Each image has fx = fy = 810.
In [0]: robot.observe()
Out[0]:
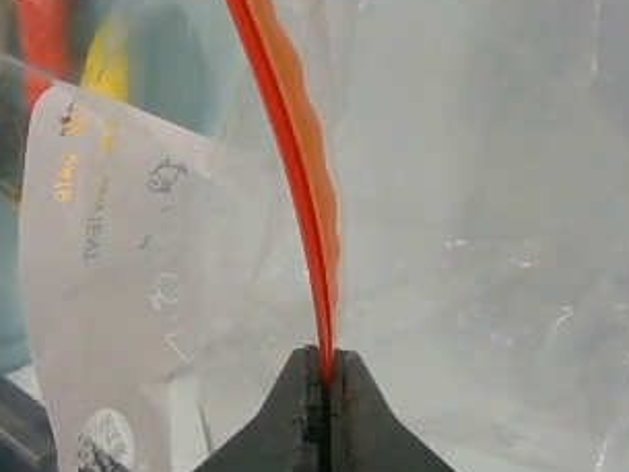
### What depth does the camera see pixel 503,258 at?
0.331 m

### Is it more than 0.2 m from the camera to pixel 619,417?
yes

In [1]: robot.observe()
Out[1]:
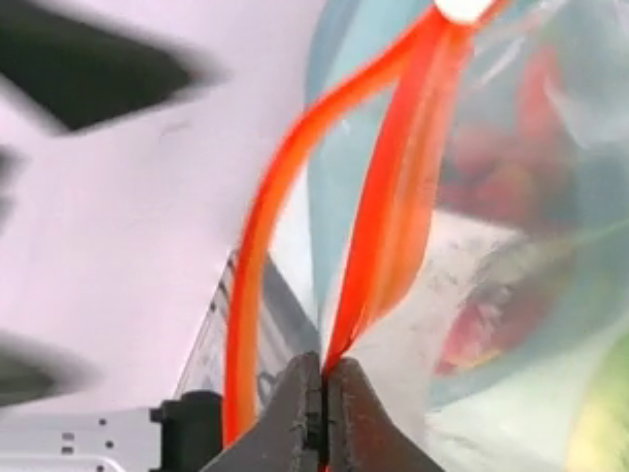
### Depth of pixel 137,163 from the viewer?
0.834 m

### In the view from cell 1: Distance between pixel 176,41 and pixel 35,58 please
0.565 m

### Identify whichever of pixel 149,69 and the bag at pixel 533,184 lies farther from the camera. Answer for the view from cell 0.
pixel 149,69

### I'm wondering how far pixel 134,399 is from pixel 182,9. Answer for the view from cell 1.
0.467 m

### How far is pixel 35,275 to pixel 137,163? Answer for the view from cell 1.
0.162 m

